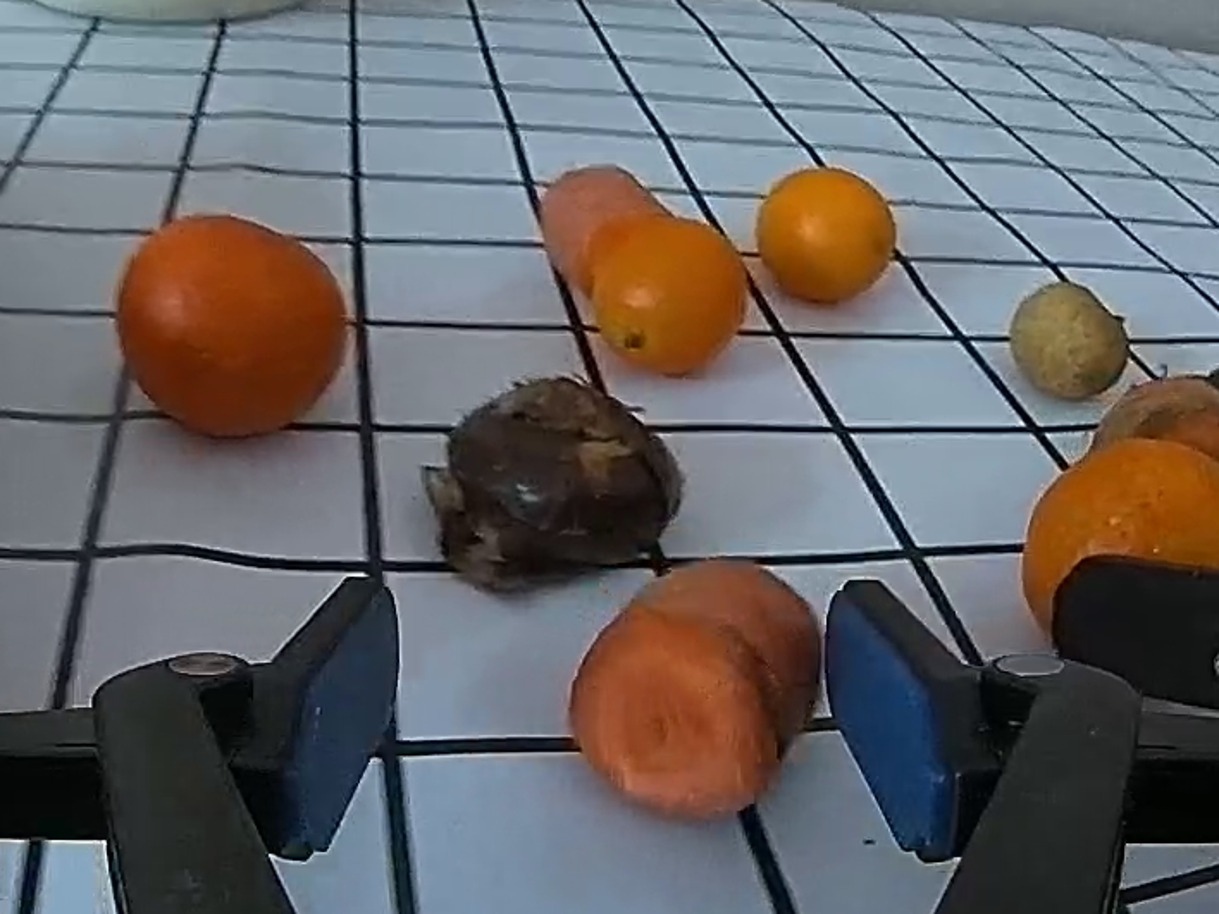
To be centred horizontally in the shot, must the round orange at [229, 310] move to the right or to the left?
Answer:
Right
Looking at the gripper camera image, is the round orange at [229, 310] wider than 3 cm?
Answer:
Yes
